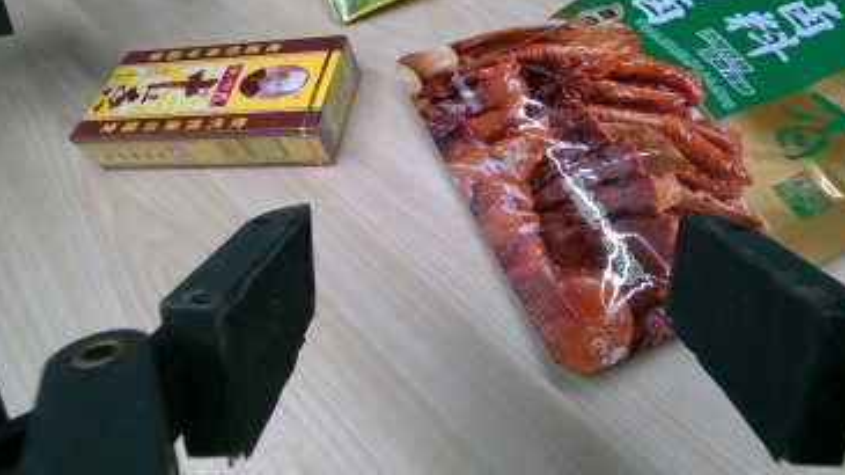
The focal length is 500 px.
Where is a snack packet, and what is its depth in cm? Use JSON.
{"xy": [716, 91], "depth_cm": 18.9}
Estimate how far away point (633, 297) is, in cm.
15.6
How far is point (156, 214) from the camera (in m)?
0.221
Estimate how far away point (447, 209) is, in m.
0.195
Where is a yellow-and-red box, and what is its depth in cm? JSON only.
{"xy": [241, 103], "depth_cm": 21.5}
